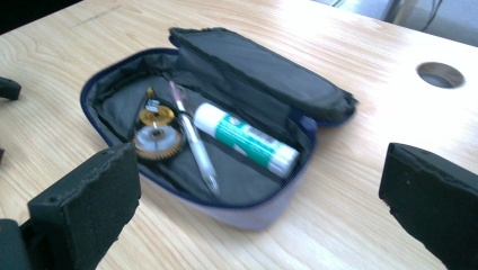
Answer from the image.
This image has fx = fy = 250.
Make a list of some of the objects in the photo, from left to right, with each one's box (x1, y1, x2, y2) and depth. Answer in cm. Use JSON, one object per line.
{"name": "dark blue pencil case", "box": [81, 28, 356, 230], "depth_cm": 24.1}
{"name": "white pen", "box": [169, 81, 220, 196], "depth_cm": 20.9}
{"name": "green white glue stick", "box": [194, 104, 299, 178], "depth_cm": 20.1}

